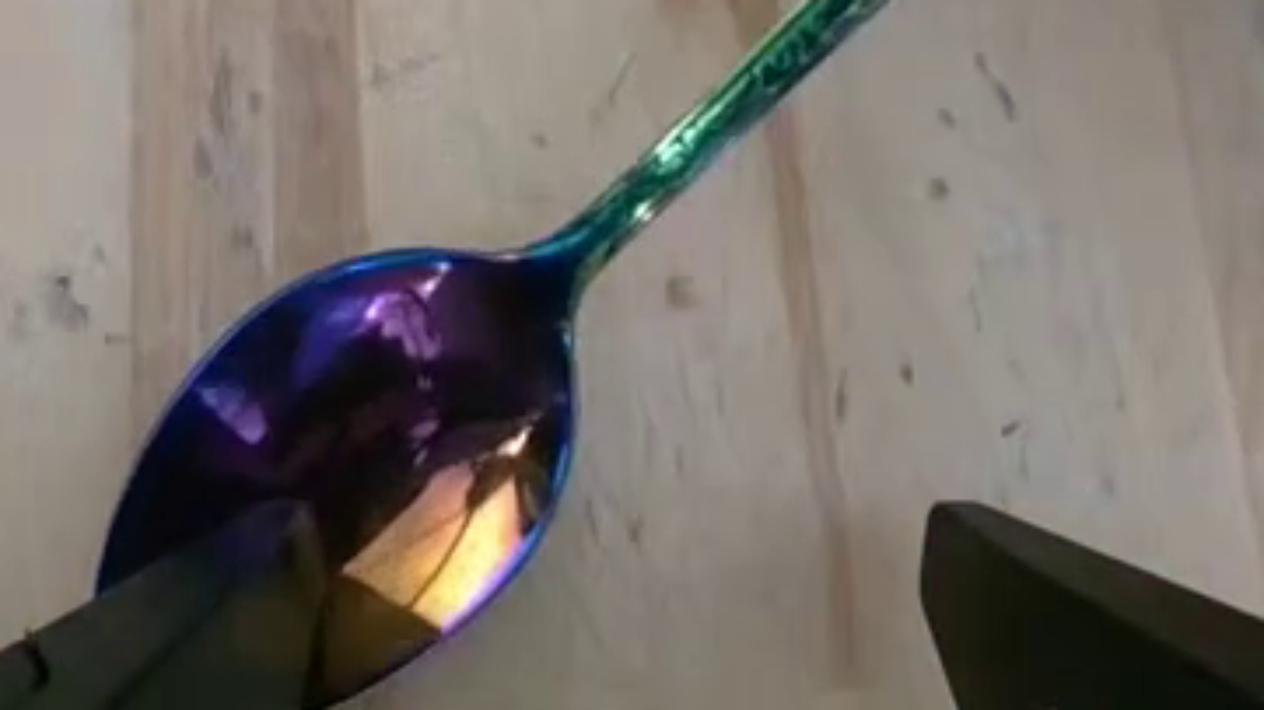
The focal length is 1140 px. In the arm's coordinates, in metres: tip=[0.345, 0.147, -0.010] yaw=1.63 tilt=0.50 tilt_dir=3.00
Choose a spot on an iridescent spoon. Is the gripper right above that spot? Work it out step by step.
Iridescent spoon: pixel (376, 459)
Spot straight below the gripper: (592, 542)
Offset right in the image ≈ -0.023 m
Offset up in the image ≈ 0.007 m
Image right, in the arm's axes = (cos(yaw), sin(yaw)) = (cos(1.63), sin(1.63)) = (-0.059, 0.998)
Image up, in the arm's axes = (-sin(yaw), cos(yaw)) = (-0.998, -0.059)
Move = offset right × image right + offset up × image up = -0.023 × (-0.059, 0.998) + 0.007 × (-0.998, -0.059) = (-0.006, -0.023) m
New position = tip + move = (0.345, 0.147) + (-0.006, -0.023) = (0.339, 0.124) m
Length of the move = √((-0.006)² + (-0.023)²) = 0.024 m
Lined up (within 0.02 m)? 0.024 ≥ 0.02, so no
